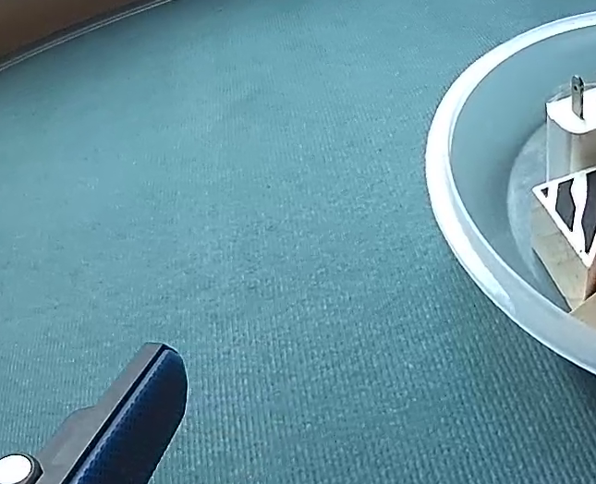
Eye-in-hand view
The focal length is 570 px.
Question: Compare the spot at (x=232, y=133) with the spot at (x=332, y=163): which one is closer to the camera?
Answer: the spot at (x=332, y=163)

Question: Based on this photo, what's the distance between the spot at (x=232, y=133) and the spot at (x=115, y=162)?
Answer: roughly 7.5 centimeters

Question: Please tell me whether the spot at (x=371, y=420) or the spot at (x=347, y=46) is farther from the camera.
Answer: the spot at (x=347, y=46)

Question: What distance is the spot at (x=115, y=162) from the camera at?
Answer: roughly 32.5 centimeters

